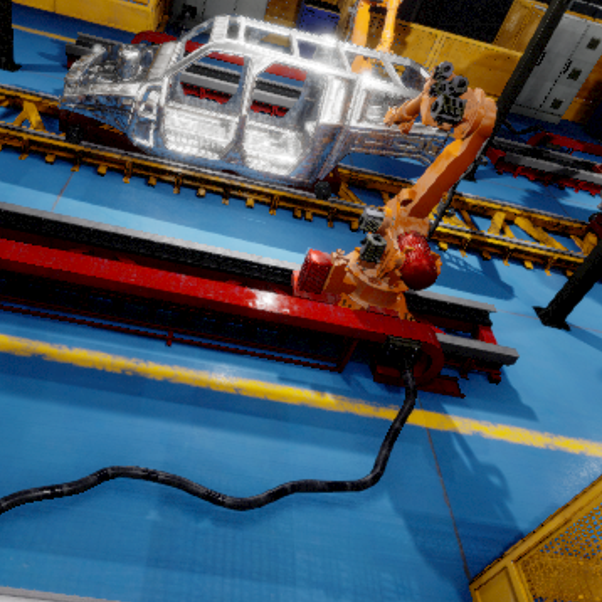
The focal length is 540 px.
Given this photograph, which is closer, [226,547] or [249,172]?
[226,547]

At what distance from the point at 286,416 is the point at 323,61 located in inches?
207

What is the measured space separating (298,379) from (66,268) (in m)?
2.28

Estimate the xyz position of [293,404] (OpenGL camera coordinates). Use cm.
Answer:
(-9, -92, -474)

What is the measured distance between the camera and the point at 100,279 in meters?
4.34

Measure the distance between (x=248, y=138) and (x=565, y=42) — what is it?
31.4 ft

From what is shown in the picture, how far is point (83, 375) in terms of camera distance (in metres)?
4.25

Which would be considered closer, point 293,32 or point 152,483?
point 152,483

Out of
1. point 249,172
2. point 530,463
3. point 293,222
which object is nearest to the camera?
point 530,463

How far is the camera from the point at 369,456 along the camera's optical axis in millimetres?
4560

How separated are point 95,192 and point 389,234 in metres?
3.59

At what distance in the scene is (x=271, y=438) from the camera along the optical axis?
4.38 meters

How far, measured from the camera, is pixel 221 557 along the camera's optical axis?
137 inches

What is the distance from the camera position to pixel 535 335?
6811 mm

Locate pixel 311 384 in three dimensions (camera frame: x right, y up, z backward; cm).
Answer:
(8, -78, -500)

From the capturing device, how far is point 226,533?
362cm

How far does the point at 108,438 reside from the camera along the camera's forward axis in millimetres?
3882

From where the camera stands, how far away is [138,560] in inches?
129

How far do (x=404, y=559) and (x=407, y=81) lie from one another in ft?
21.1

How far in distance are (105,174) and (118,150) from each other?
349 millimetres

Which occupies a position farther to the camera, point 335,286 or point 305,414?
point 335,286

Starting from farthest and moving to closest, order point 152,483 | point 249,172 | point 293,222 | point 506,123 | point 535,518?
point 506,123 → point 293,222 → point 249,172 → point 535,518 → point 152,483

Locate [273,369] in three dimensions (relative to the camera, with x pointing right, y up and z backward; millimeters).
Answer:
(-279, -645, -4999)
